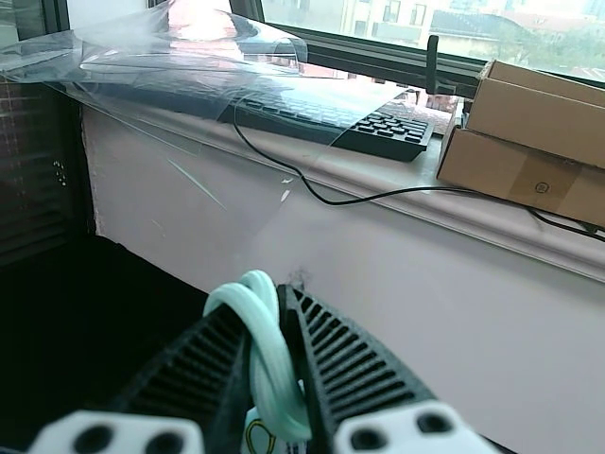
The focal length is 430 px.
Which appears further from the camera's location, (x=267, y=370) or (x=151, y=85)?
(x=151, y=85)

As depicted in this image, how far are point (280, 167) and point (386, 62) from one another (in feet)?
1.191

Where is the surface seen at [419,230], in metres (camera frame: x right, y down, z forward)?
(0.115, 0.008, 0.416)

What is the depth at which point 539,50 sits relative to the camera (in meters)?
0.684

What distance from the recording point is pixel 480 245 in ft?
1.295

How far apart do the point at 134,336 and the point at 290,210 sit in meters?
0.271

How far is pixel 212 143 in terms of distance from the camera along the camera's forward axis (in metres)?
0.478

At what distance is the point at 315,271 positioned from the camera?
49.8 cm

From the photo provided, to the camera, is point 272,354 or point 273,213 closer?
point 272,354

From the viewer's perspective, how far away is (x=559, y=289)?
0.380 metres

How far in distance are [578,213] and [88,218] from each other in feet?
2.023

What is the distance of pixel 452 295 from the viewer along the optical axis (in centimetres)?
43.1

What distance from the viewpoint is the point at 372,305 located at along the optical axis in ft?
1.577

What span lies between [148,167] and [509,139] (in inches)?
16.35

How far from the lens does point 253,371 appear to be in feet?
0.357

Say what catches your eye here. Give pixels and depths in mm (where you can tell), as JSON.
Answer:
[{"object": "clear plastic sheet", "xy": [189, 47]}, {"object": "plain white wall", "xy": [424, 312], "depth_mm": 454}, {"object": "thin black cable", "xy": [313, 192]}, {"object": "black keyboard", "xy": [351, 117], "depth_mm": 443}, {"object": "white ledge", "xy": [378, 193], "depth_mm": 401}, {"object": "window", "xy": [397, 24]}]

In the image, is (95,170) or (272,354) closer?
(272,354)

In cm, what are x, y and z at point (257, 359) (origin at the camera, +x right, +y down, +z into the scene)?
(-1.1, 3.5, 10.9)
